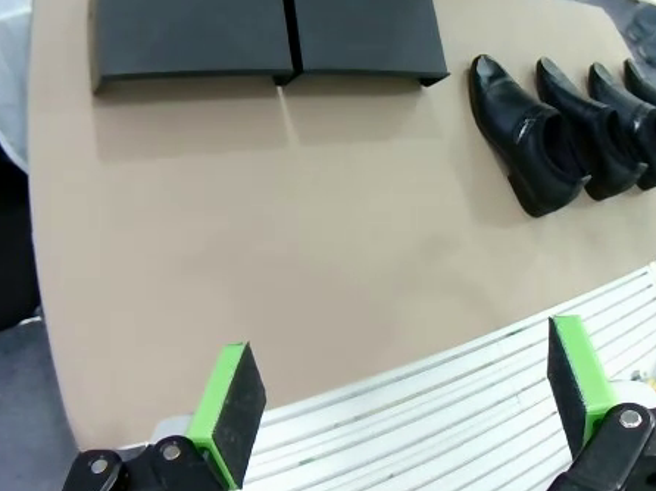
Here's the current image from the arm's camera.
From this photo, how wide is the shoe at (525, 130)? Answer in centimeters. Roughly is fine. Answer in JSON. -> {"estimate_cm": 11}
